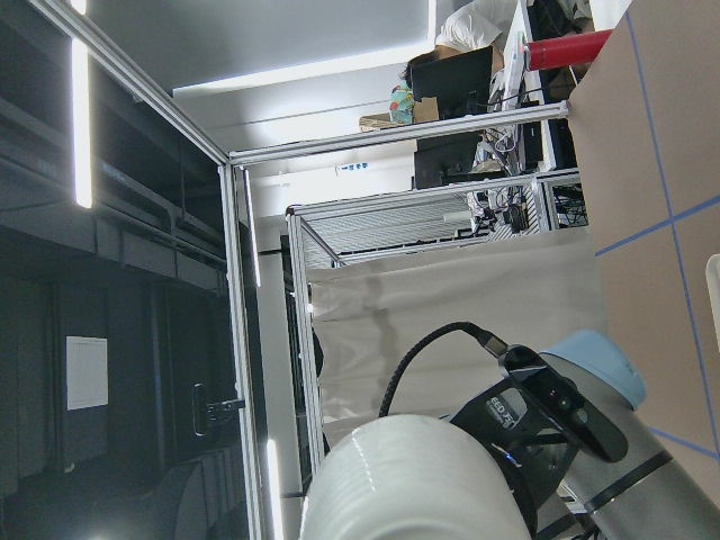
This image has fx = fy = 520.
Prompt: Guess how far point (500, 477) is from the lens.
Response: approximately 0.272m

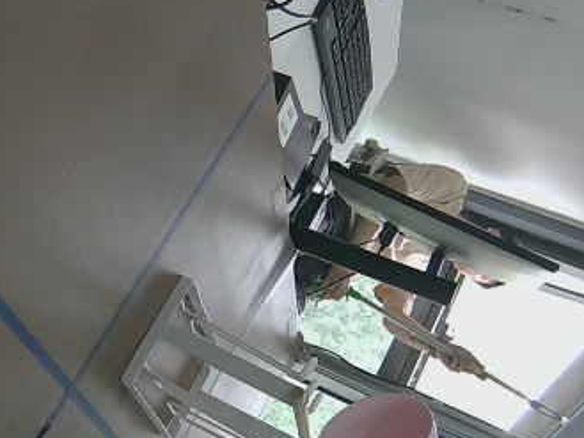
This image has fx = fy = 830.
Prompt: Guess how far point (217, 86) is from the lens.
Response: approximately 0.776m

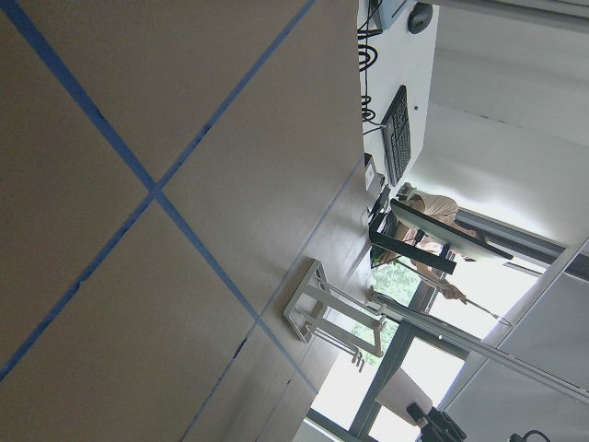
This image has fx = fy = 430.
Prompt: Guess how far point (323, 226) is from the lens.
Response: approximately 0.842m

